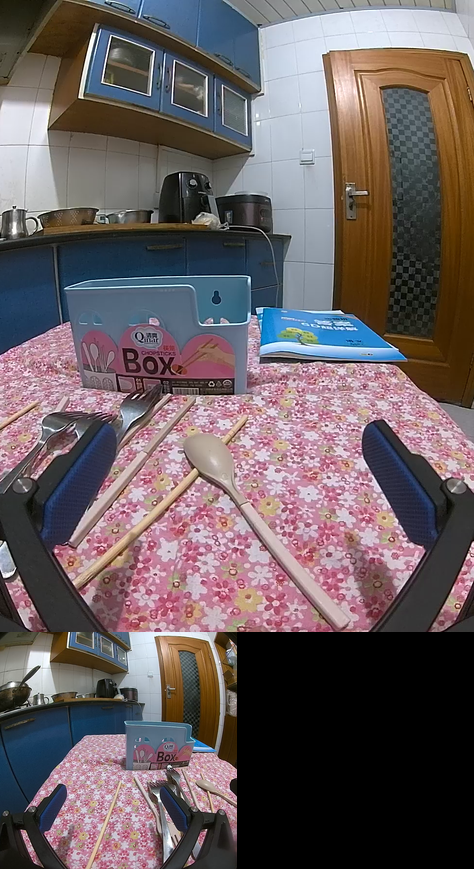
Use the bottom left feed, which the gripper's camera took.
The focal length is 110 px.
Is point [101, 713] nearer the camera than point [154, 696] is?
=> Yep
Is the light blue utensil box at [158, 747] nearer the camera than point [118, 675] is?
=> Yep
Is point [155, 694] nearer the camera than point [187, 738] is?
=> Nope
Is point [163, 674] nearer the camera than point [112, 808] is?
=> Nope
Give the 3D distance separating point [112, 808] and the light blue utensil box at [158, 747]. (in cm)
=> 16.6 cm
